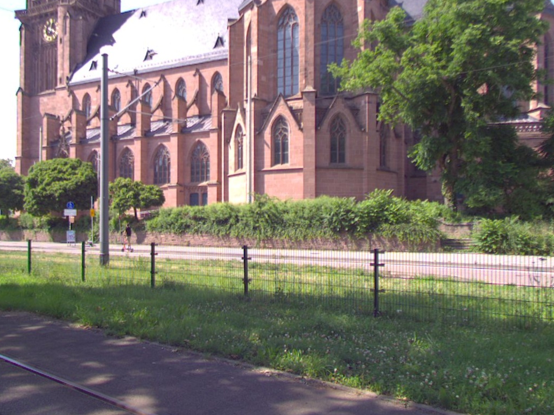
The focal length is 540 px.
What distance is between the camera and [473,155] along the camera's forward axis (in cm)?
3385

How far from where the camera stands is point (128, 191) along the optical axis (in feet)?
143

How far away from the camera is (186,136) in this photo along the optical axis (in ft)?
194

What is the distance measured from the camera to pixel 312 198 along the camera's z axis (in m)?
41.7

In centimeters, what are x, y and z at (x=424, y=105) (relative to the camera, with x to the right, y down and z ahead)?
(871, -592, 3376)

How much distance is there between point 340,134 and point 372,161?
10.5 feet

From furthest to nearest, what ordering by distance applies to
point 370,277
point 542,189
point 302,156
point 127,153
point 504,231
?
1. point 127,153
2. point 302,156
3. point 542,189
4. point 504,231
5. point 370,277

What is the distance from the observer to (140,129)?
199 feet

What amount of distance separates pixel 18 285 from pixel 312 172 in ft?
102

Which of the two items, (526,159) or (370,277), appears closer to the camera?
(370,277)

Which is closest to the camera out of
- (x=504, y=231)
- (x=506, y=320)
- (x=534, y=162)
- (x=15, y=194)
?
(x=506, y=320)

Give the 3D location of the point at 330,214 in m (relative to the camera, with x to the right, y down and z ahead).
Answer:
(3.19, 0.43, 33.42)

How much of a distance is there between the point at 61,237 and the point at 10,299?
141ft

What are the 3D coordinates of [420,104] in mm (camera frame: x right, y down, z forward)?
(8412, -5973, 33539)

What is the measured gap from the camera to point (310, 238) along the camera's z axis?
34431 mm

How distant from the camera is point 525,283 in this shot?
16508 mm

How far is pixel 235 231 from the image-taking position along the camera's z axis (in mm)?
37571

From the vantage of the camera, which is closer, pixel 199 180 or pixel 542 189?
pixel 542 189

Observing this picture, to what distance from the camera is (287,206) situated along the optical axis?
35.7 meters

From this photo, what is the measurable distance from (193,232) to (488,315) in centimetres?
3272

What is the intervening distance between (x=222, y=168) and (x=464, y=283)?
4345 centimetres

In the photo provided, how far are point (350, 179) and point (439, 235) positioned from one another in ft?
42.1

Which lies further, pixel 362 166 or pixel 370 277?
pixel 362 166
